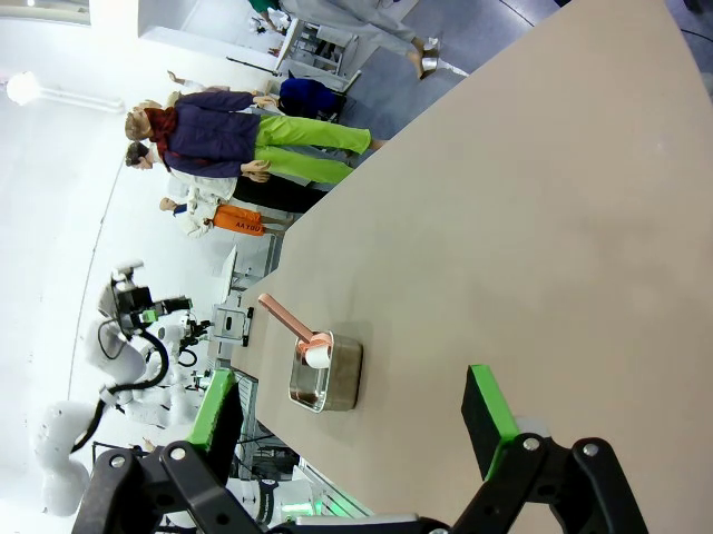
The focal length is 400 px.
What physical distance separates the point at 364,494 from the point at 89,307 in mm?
4616

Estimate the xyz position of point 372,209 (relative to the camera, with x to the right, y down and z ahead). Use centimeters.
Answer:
(2.6, -11.3, 70.3)

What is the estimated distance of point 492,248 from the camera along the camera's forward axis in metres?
0.406

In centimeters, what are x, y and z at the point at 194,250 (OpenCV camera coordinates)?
(-195.6, -28.1, 458.3)

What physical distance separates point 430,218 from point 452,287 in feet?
0.388

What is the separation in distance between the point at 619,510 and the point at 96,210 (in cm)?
519.9

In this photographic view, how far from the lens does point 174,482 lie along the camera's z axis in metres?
0.085

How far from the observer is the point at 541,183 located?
36.0 cm

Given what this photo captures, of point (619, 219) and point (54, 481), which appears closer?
point (619, 219)

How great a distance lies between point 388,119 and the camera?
112.42 inches

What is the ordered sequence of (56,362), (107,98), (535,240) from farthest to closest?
(107,98), (56,362), (535,240)

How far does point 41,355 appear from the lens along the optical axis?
3.575m

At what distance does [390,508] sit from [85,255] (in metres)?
4.812

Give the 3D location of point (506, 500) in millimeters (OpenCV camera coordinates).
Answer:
(33, 50, 76)

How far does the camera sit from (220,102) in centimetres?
204.3

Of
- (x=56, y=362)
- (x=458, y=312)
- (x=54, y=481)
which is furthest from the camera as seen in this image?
(x=56, y=362)

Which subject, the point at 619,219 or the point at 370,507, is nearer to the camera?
the point at 619,219

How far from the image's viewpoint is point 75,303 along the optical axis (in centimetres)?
385.8

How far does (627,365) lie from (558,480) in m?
0.206

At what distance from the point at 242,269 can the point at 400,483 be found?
4.292 metres

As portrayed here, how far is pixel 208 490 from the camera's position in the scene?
0.081 metres

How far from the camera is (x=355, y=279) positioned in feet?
2.295

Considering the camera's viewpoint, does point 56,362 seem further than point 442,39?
Yes
